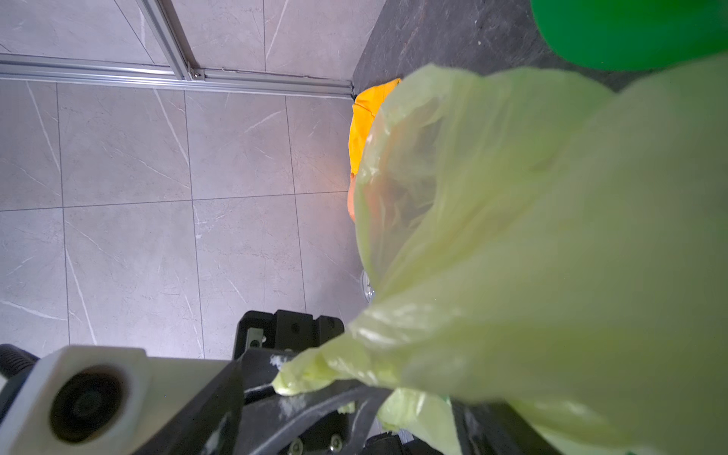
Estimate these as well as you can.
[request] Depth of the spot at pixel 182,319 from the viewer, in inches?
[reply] 23.1 in
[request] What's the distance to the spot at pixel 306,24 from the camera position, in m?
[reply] 0.534 m
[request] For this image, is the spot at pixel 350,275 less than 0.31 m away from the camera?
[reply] no
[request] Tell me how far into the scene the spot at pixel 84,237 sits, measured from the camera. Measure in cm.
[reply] 55.3 cm
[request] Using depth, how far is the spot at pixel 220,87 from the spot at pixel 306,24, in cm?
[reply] 27.3 cm
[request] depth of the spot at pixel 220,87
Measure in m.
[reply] 0.650 m
